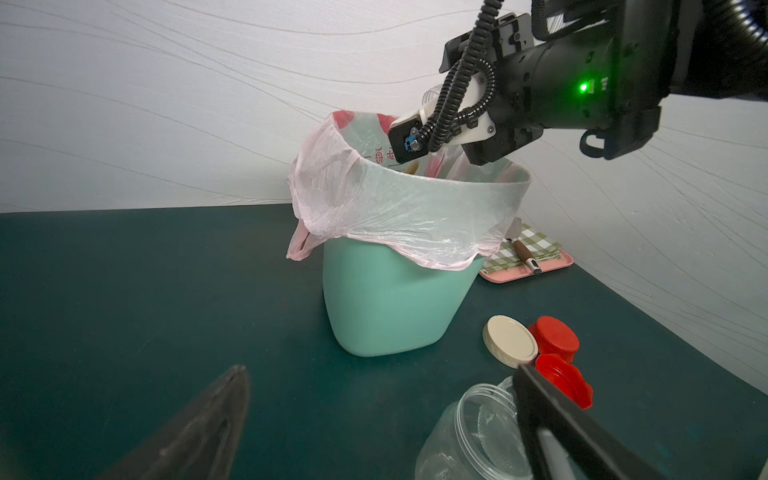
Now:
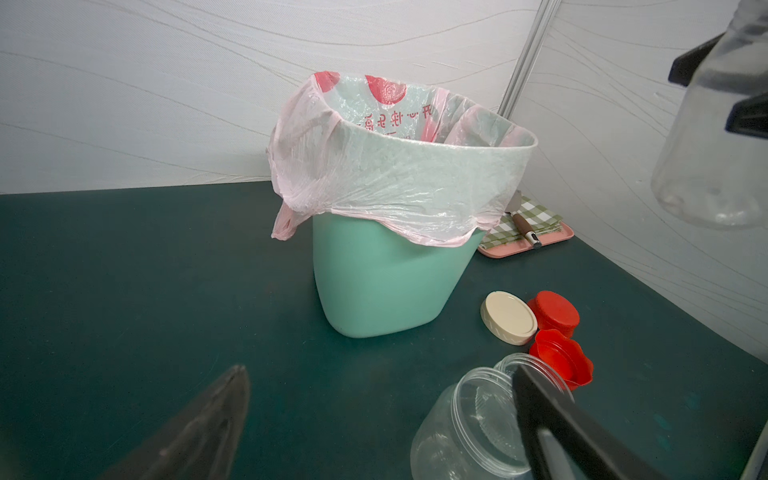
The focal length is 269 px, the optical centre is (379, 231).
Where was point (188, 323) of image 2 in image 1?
[204, 338]
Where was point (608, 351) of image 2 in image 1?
[608, 378]
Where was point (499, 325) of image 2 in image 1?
[501, 349]
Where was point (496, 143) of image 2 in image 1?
[495, 178]
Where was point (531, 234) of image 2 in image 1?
[531, 261]
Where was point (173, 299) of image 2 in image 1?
[190, 315]
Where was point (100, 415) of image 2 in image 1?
[120, 423]
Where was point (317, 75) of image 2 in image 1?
[335, 113]
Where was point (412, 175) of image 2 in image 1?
[420, 206]
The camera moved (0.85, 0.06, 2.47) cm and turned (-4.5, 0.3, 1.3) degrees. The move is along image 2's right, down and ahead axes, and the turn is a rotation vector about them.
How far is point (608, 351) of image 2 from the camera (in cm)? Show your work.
In image 1: (608, 378)
Lens distortion: small, but non-square pixels can throw off triangulation
Estimated depth ≈ 41.2 cm
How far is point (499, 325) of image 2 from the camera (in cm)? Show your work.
In image 1: (501, 349)
Lens distortion: small
Corrected for the turn = (501, 349) rotated by (4.5, -0.3, -1.3) degrees = (498, 322)
Parallax in y = 322 - 325 = -3 px, too small to triangulate
Estimated depth ≈ 39.0 cm
